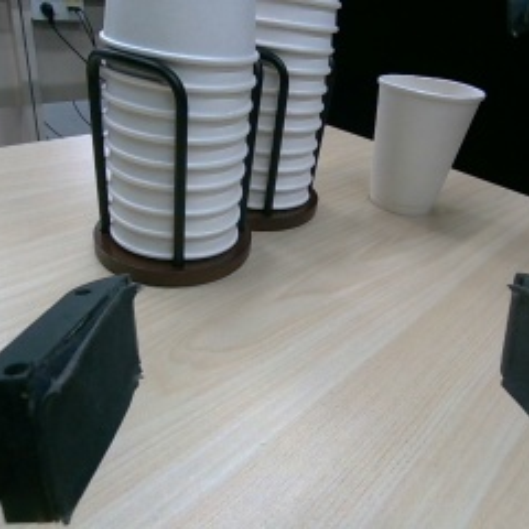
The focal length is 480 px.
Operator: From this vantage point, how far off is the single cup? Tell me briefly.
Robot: 39.0 centimetres from the camera.
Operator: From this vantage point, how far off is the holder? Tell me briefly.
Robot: 29.0 centimetres from the camera.
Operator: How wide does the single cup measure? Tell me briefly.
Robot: Close to 6.9 centimetres.
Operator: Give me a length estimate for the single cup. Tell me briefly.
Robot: 12.1 centimetres end to end.
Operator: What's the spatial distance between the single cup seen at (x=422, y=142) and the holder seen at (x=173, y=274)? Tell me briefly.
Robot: Best guess: 23.1 centimetres.
